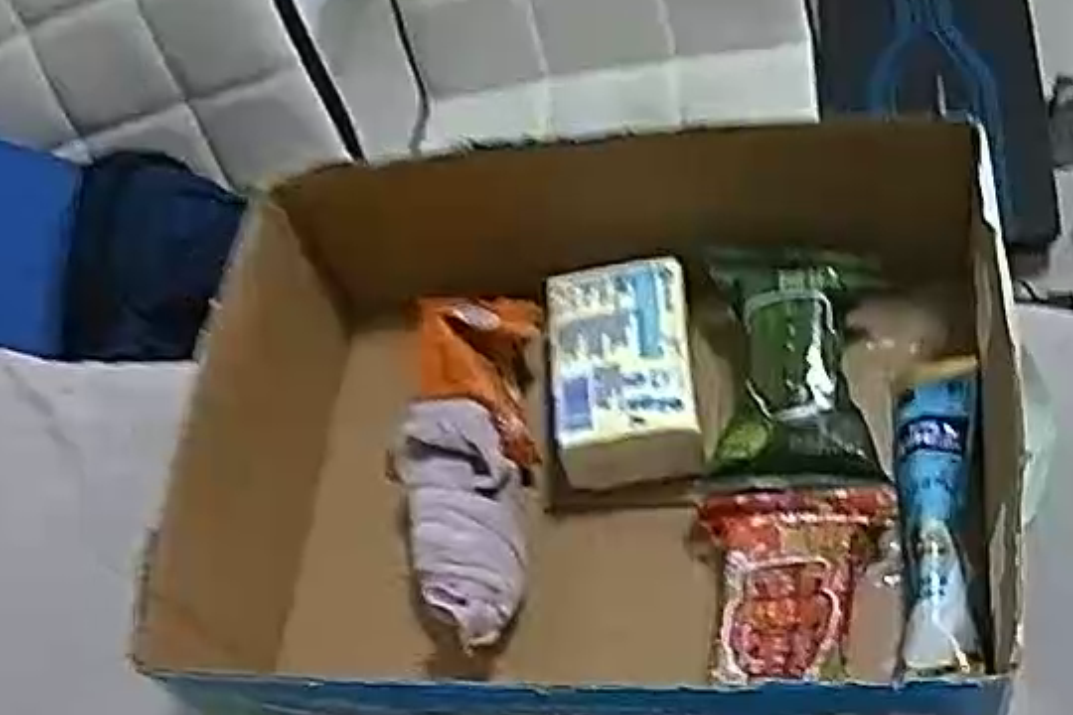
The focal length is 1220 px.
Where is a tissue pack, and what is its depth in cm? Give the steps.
Position in the image: (622, 374)
Endpoints: (607, 267), (636, 488)
Apparent size = sqrt((636 - 607)^2 + (488 - 267)^2) = 223 px
Real size ≈ 11.8 cm
Distance from the camera = focal length * real size / apparent size = 1220 * 11.8 / 223 = 64.6 cm
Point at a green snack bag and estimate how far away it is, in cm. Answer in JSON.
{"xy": [787, 364], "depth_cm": 58.7}
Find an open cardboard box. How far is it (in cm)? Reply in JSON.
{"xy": [221, 473], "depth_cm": 57.4}
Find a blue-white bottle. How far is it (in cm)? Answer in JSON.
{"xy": [940, 533], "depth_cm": 56.1}
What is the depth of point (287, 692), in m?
0.503
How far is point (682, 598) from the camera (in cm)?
59.1
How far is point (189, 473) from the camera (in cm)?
55.0
